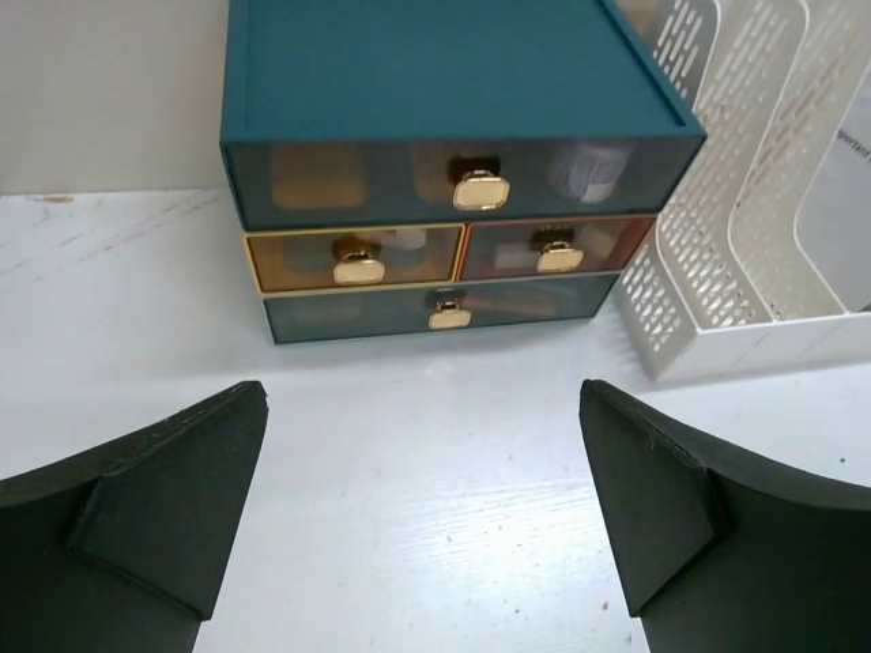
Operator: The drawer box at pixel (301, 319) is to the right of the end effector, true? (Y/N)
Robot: N
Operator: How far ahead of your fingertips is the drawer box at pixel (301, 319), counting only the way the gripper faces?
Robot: 23 centimetres
